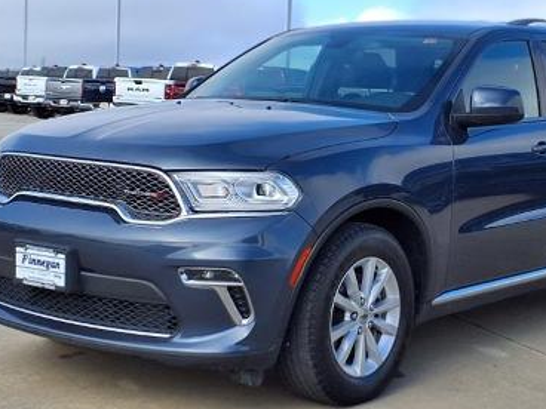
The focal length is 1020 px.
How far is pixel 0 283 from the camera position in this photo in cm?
467

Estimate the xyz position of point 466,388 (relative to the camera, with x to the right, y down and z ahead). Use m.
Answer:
(0.92, 0.88, 4.81)

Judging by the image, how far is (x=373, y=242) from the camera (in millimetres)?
4440

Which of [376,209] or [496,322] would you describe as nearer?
[376,209]

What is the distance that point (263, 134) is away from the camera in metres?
4.27

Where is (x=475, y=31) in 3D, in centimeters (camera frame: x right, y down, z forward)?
(110, -94, 546)

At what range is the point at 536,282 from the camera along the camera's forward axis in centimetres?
572

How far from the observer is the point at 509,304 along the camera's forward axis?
6761mm

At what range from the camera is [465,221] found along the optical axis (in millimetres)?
5023

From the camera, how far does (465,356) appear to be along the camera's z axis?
539cm

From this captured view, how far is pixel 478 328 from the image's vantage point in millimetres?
6045

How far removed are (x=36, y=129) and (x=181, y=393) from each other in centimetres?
137

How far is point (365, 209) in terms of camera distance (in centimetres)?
443

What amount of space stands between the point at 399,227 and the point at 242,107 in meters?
0.98

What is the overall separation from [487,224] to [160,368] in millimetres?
1791

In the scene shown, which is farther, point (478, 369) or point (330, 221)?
point (478, 369)

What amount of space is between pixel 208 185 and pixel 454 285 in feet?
5.32

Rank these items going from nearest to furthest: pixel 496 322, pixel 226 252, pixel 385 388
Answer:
pixel 226 252 < pixel 385 388 < pixel 496 322

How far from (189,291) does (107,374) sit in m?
1.03

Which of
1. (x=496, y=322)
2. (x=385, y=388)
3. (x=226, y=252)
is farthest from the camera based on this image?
(x=496, y=322)

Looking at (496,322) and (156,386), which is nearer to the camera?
(156,386)

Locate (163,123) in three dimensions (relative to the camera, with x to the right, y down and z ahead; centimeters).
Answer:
(-48, -35, 450)

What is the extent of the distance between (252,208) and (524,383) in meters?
1.80
